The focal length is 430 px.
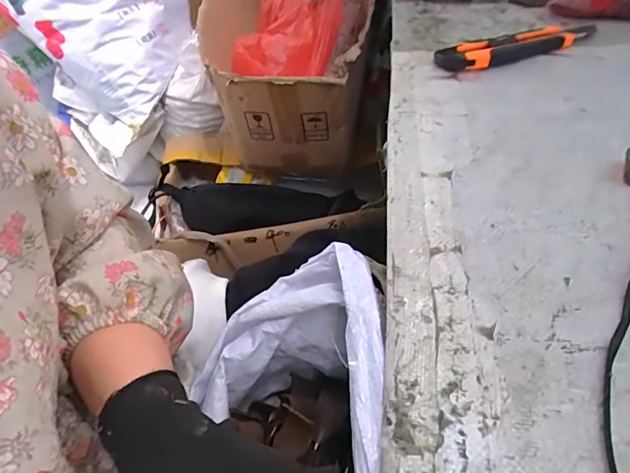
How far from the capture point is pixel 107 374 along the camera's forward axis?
0.253m

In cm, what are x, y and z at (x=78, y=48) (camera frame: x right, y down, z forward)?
(-44.0, -35.0, 80.8)

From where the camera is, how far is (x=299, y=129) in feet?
2.351

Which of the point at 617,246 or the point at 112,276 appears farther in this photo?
the point at 617,246

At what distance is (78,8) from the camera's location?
785mm

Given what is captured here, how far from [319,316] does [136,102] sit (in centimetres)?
69.6

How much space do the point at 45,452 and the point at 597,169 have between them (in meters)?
0.406

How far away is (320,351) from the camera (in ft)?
1.192

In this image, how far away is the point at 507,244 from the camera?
0.315m

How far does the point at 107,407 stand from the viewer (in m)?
0.219

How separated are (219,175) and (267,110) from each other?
0.243 metres

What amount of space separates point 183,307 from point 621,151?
36.5 cm

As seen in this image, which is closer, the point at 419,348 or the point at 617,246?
the point at 419,348

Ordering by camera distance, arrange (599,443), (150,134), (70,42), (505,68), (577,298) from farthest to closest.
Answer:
(150,134) > (70,42) > (505,68) > (577,298) > (599,443)

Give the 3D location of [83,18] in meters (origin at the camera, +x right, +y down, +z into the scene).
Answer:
(-0.422, -0.397, 0.793)

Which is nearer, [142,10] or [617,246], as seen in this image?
[617,246]

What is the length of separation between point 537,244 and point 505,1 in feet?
1.161

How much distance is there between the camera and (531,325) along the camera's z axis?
0.910 ft

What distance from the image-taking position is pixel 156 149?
3.542 feet

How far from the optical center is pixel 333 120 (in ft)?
2.271

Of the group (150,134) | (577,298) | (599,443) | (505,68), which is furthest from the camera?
(150,134)

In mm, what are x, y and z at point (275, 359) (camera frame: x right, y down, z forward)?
(-34, 107, 380)

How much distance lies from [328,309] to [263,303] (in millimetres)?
54
